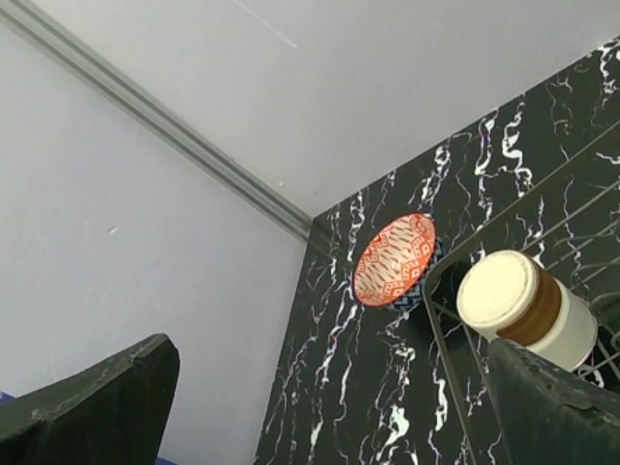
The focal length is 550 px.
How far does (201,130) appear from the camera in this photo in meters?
0.833

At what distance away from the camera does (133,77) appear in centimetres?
78.3

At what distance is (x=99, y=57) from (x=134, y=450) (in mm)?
745

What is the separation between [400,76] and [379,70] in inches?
1.09

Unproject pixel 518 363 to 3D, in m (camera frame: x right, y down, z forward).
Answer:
(0.047, 0.030, 0.119)

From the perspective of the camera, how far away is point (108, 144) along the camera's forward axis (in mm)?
747

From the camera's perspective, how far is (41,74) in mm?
721

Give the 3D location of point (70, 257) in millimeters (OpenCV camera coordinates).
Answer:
(-281, 30, 652)

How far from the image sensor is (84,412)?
9.5 cm

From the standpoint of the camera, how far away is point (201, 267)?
76.8cm

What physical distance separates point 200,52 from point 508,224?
0.448 m

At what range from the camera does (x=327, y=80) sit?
2.391ft

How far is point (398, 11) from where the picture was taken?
642 mm

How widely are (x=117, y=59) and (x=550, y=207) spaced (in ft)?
1.925

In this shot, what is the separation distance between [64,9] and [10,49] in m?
0.084

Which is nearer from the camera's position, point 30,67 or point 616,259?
point 616,259

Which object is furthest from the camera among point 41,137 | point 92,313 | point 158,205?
point 158,205

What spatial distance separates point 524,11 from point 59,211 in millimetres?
586

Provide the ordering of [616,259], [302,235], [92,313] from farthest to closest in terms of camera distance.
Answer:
[302,235] > [92,313] > [616,259]

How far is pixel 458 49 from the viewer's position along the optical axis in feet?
2.178

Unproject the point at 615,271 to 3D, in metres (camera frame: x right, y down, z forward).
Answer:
(0.256, 0.032, 0.441)

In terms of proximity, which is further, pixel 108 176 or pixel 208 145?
pixel 208 145
